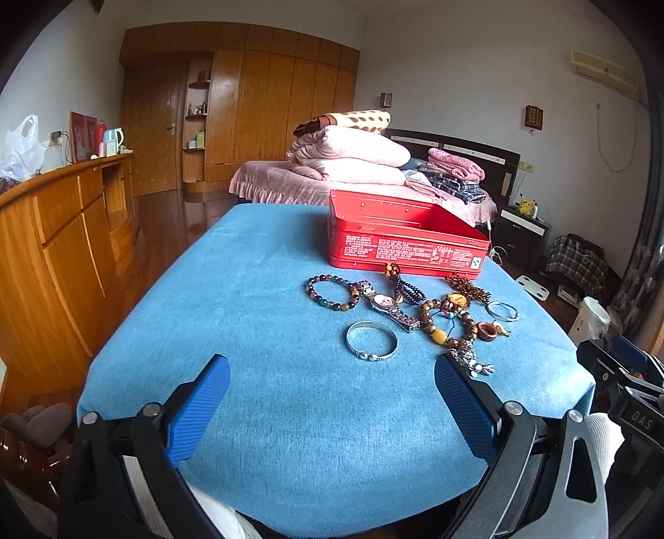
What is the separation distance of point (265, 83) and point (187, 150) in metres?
1.404

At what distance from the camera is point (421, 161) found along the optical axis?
2519 mm

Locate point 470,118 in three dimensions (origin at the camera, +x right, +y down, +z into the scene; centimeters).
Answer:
(154.0, -182.3, 209.2)

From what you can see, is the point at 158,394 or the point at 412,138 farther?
the point at 412,138

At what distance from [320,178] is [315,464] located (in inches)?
52.07

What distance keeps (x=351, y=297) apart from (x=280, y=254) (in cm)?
13.8

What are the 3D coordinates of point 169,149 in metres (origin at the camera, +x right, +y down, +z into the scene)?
(-2.366, -1.932, 2.766)

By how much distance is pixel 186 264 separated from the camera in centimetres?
31.1

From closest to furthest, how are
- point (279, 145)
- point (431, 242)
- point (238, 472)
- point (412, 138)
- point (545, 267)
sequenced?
point (238, 472) → point (431, 242) → point (545, 267) → point (412, 138) → point (279, 145)

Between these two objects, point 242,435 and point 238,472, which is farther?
point 242,435

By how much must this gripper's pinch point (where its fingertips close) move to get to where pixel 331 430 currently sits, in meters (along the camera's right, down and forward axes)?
(0.000, 0.064, 0.020)

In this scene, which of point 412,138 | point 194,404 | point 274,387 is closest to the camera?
point 194,404

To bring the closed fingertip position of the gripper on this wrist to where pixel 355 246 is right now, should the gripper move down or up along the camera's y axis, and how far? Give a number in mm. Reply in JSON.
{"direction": "up", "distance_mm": 83}

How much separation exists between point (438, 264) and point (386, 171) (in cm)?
128.8

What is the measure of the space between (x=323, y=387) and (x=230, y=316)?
0.118 meters

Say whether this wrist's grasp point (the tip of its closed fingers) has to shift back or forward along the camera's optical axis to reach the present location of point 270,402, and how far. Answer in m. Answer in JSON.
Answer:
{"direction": "forward", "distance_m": 0.033}

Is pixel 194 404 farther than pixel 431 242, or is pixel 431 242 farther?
pixel 431 242

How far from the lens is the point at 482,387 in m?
0.077

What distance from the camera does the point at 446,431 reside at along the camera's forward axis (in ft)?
0.495

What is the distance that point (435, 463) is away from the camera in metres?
0.130

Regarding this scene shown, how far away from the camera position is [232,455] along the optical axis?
123 millimetres

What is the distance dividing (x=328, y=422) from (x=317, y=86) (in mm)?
4182

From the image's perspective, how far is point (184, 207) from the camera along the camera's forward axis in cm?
243.3

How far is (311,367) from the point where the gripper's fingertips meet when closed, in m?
0.075

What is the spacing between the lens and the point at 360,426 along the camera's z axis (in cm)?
15.4

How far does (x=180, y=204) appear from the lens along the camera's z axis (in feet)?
8.264

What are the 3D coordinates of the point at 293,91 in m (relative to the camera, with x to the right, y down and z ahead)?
(-0.562, -2.755, 2.878)
